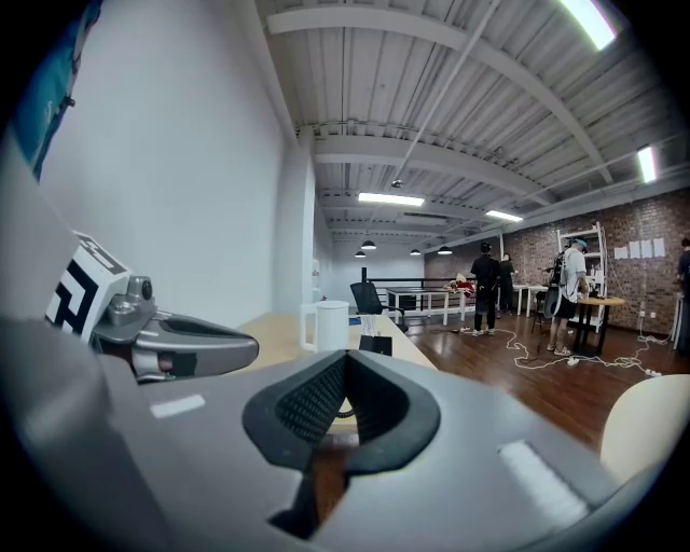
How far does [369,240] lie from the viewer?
466.8cm

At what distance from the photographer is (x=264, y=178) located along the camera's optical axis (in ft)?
3.670

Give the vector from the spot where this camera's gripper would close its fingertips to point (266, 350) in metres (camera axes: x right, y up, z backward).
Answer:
(-0.338, -0.281, -0.489)

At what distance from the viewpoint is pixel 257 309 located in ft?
3.609

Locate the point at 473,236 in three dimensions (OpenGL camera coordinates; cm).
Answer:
(376.5, 104.2, -415.6)

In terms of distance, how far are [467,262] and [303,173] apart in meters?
4.827

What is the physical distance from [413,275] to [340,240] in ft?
7.917

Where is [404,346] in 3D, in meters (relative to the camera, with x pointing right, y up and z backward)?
(0.250, -0.340, -0.670)

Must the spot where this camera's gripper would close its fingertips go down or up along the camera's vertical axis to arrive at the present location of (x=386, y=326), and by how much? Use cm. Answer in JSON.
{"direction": "down", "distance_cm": 29.1}

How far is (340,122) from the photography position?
60.72 inches

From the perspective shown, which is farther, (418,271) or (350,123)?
(418,271)

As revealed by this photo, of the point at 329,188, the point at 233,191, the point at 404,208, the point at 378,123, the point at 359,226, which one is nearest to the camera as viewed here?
the point at 233,191

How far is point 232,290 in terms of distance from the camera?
31.90 inches

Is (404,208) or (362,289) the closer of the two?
(362,289)

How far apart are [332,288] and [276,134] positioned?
12.755 feet

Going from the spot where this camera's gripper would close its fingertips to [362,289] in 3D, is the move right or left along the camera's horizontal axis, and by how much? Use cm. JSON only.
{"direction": "right", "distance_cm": 17.3}

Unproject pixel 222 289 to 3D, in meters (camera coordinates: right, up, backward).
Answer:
(-0.668, -0.097, -0.727)

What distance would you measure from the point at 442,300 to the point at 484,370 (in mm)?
3034

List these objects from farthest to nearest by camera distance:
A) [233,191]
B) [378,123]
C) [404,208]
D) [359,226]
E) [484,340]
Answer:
[359,226] → [404,208] → [484,340] → [378,123] → [233,191]

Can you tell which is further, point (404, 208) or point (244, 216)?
point (404, 208)

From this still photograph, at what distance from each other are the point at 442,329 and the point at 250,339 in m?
3.376

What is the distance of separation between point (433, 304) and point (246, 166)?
4753mm

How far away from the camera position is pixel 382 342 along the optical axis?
0.538 metres

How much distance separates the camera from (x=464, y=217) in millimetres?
3690

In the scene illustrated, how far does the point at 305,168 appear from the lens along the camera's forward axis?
1.530 metres

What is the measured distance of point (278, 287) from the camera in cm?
147.6

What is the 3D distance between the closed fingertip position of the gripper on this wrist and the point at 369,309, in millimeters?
1838
